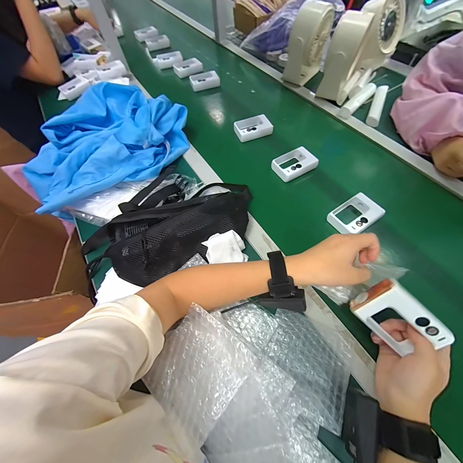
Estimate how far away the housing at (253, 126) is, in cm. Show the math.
Edges: (235, 134), (271, 123)
True span ~ 10.8 cm
Span in the image = sqrt((271 - 235)**2 + (134 - 123)**2) = 38 px
Focal length ~ 200 px
Depth = focal length * true span / span in the image = 200 * 10.8 / 38 = 56.8 cm
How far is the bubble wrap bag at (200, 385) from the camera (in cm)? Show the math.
Edges: (220, 313), (160, 404)
True span ~ 14.2 cm
Span in the image = sqrt((220 - 160)**2 + (404 - 313)**2) = 109 px
Depth = focal length * true span / span in the image = 200 * 14.2 / 109 = 26.1 cm
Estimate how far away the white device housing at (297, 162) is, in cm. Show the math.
Edges: (276, 174), (313, 155)
True span ~ 10.5 cm
Span in the image = sqrt((313 - 276)**2 + (174 - 155)**2) = 42 px
Depth = focal length * true span / span in the image = 200 * 10.5 / 42 = 50.0 cm
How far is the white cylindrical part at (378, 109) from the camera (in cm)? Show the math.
Edges: (384, 85), (370, 127)
True span ~ 12.6 cm
Span in the image = sqrt((384 - 370)**2 + (127 - 85)**2) = 44 px
Depth = focal length * true span / span in the image = 200 * 12.6 / 44 = 57.3 cm
